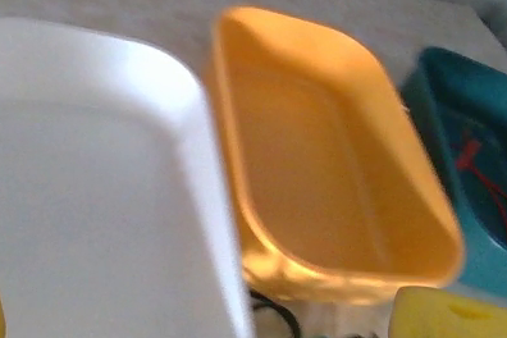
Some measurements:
Question: Suppose the white tray at column 49, row 176 gets nudged to the left in the picture; would it end up more centred?
A) no
B) yes
Answer: A)

Question: If this photo were rotated 90 degrees counterclockwise, would the white tray at column 49, row 176 end up nearer the top or bottom?
A) bottom
B) top
Answer: A)

